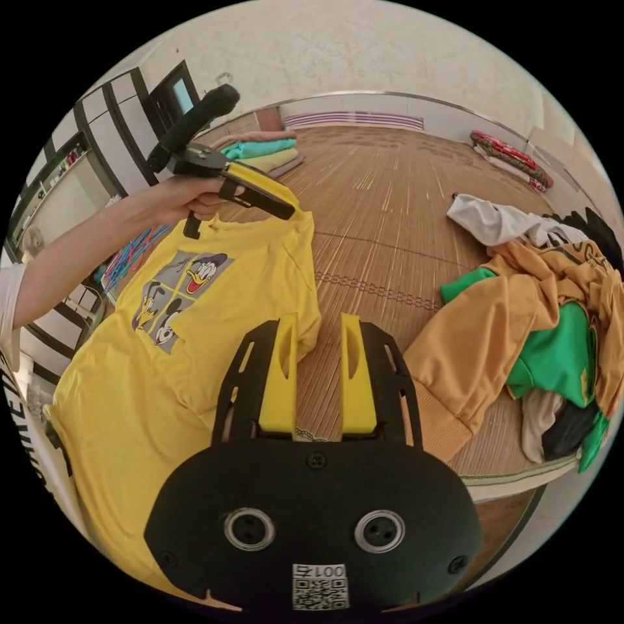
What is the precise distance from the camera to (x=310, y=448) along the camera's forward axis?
0.156 ft

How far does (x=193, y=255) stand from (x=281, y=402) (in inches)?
15.55

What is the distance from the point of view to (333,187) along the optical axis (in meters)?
0.418

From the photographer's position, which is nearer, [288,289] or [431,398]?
[431,398]

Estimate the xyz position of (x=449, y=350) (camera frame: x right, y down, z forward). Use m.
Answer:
(0.134, 0.033, 0.148)

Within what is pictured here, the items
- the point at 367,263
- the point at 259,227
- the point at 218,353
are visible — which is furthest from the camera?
the point at 259,227

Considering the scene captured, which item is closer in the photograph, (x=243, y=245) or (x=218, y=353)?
(x=218, y=353)

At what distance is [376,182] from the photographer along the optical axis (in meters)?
0.412

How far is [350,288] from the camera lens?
0.809 ft

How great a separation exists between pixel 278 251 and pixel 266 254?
0.022m

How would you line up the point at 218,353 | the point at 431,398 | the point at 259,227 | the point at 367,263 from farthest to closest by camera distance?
1. the point at 259,227
2. the point at 367,263
3. the point at 218,353
4. the point at 431,398

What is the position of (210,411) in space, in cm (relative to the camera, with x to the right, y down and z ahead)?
(-12.0, 11.1, 18.0)

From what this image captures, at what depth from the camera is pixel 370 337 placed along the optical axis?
9.6cm

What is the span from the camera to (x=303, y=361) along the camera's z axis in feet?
0.670

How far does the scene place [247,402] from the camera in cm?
6.6

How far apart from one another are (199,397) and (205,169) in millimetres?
256

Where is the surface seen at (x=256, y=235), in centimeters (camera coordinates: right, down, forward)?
(-11.1, -16.1, 33.1)

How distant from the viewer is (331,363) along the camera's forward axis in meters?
0.199

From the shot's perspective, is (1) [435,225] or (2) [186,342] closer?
(2) [186,342]

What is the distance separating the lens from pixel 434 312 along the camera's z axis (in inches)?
8.29

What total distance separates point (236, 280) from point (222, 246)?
122 millimetres

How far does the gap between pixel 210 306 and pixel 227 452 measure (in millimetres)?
254

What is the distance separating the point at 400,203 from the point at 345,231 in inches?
7.02
